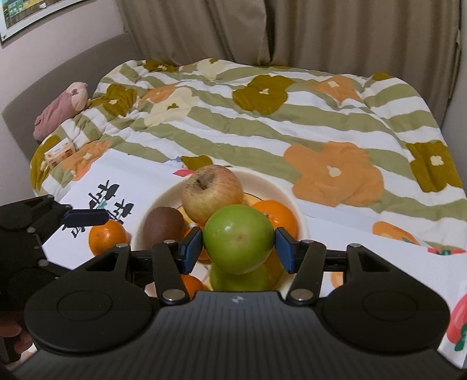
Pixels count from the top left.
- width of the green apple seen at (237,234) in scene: 4.4 cm
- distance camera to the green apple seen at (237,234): 12.4 cm
